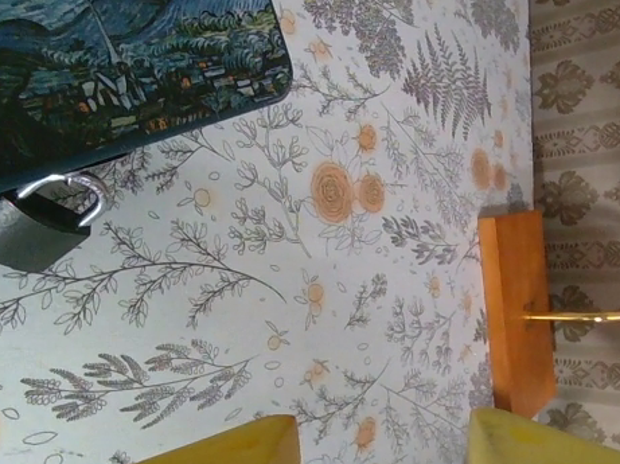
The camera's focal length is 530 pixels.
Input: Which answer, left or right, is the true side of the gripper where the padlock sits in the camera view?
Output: Left
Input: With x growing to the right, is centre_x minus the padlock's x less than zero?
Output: No
